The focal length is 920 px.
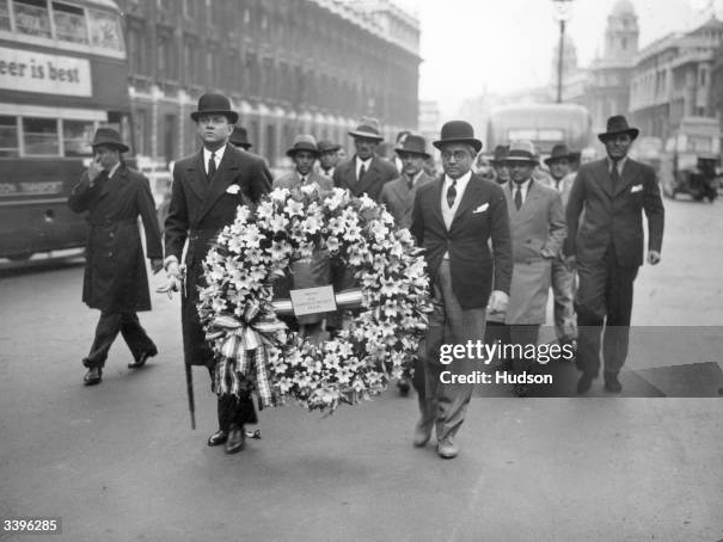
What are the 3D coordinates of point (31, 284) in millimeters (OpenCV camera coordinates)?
(-4761, 198, 13248)

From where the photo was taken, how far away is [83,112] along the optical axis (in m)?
15.8

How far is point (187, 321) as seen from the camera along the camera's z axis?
222 inches

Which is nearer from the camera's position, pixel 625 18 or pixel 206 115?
pixel 206 115

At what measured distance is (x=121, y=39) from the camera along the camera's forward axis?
17038mm

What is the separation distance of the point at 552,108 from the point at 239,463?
22.8 m

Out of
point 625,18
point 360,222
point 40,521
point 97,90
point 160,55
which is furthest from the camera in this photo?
point 625,18

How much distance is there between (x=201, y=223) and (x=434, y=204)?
1455 mm

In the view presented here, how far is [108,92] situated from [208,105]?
38.3 feet

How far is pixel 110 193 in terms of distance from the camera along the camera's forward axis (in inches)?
300

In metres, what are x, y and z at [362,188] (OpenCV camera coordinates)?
(0.01, -0.81, 9.00)

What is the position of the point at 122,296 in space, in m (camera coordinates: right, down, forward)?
(-1.97, 0.21, 7.56)

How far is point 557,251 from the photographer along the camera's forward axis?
769 cm

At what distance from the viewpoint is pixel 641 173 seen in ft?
23.3

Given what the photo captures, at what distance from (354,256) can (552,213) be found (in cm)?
303

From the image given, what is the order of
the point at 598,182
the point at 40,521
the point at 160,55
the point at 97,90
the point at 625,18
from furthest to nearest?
the point at 625,18, the point at 160,55, the point at 97,90, the point at 598,182, the point at 40,521

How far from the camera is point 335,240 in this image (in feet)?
17.1

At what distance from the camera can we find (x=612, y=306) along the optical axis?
23.6 feet

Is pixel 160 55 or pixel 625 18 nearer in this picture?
pixel 160 55

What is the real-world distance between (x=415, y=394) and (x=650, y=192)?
2.41 m

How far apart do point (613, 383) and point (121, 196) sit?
4.27 metres

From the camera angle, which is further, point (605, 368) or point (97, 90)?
point (97, 90)

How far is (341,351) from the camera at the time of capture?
5.18 meters
